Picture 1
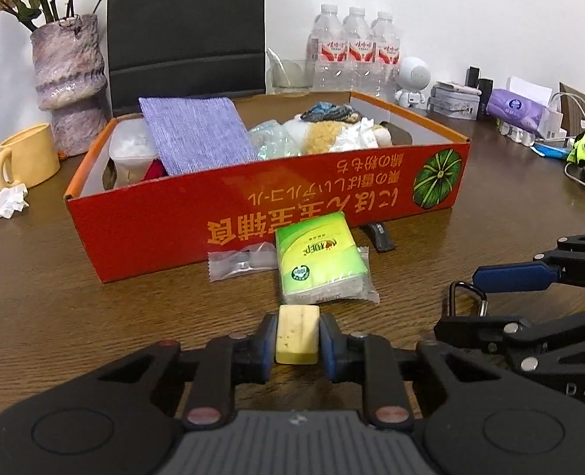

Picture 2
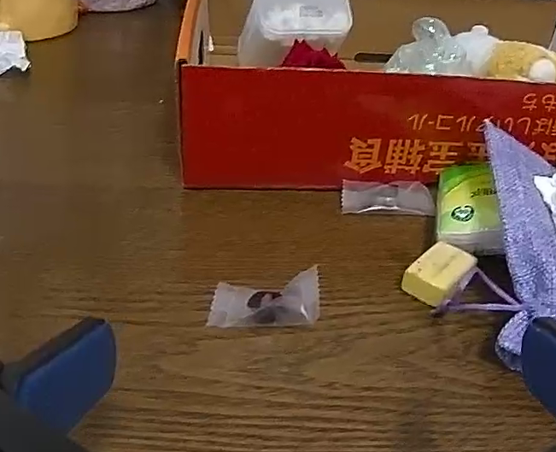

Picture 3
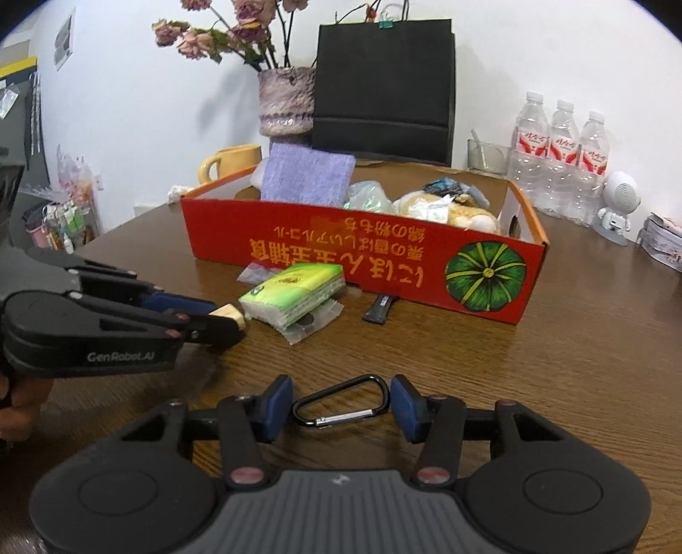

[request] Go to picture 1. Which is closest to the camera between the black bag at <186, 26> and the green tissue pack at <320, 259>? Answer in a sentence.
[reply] Looking at the black bag at <186, 26> and the green tissue pack at <320, 259>, the camera sits closer to the green tissue pack.
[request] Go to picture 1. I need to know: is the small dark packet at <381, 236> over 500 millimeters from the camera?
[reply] No
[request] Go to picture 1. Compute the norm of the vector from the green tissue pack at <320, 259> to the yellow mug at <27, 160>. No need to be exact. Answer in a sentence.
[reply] The yellow mug at <27, 160> lies at a distance from the green tissue pack at <320, 259> of about 448 millimeters.
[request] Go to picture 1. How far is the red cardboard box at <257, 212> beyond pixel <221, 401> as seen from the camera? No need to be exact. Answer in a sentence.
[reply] The range offset of the red cardboard box at <257, 212> beyond pixel <221, 401> is 156 millimeters.
